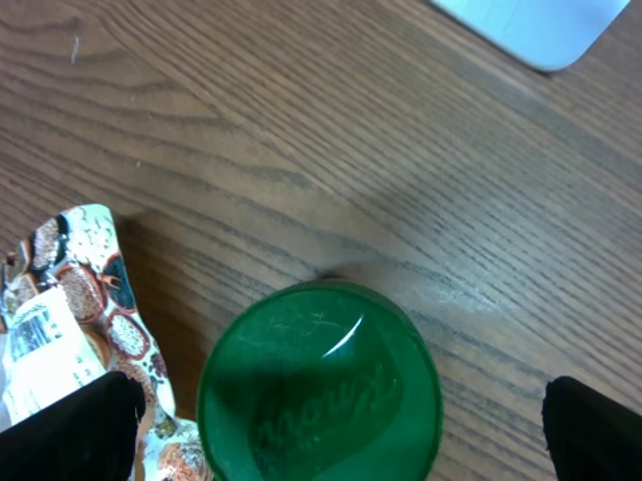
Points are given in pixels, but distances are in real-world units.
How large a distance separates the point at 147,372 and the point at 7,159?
0.457 feet

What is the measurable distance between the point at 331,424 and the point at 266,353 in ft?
0.081

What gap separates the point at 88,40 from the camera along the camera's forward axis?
0.746 ft

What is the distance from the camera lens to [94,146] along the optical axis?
0.727ft

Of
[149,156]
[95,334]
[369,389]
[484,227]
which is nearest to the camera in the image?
[369,389]

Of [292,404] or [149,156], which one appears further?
[149,156]

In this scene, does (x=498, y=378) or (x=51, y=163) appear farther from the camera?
(x=51, y=163)

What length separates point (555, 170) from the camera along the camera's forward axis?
0.627 ft

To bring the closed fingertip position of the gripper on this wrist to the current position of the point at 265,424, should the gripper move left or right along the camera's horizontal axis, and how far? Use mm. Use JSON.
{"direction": "left", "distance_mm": 21}

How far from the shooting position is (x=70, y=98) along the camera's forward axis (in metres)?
0.226

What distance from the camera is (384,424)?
0.362ft

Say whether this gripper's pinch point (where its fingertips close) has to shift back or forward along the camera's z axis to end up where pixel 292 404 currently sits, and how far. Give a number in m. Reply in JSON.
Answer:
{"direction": "forward", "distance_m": 0.019}

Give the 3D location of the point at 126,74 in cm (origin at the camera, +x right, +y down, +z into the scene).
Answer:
(-9.7, -8.4, 22.3)

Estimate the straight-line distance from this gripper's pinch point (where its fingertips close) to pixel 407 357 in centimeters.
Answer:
2.3

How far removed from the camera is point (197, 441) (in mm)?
179

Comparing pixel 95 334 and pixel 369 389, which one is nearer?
pixel 369 389

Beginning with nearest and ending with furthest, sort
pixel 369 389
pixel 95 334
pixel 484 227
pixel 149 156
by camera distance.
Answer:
1. pixel 369 389
2. pixel 95 334
3. pixel 484 227
4. pixel 149 156

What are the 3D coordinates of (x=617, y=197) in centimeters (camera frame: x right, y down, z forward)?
(13.5, -2.0, 18.6)

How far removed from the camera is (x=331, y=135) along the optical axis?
20.6cm

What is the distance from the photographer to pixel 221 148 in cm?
21.3

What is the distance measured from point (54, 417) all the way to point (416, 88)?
7.36 inches

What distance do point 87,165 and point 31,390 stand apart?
0.109 m

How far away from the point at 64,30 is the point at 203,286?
0.152m

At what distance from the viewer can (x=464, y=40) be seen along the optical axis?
20.2cm

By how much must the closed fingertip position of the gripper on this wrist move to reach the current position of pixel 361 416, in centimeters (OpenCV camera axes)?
(0.4, 1.1, 1.6)

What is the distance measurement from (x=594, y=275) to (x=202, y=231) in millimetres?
181

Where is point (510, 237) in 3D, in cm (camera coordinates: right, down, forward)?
(8.6, -0.2, 19.1)
